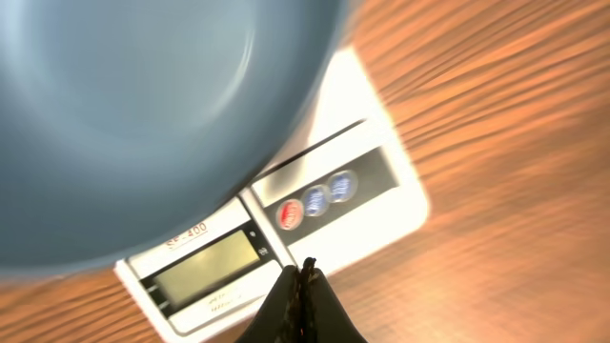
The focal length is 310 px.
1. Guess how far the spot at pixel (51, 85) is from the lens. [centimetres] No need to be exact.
13 cm.
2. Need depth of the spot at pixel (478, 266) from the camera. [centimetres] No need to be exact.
17 cm.
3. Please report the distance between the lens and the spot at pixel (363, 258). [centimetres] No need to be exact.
17 cm.
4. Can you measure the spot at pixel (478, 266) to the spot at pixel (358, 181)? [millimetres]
88 mm.
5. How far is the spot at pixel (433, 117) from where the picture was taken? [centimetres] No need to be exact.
17 cm.
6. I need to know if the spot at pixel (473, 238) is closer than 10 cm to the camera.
No.
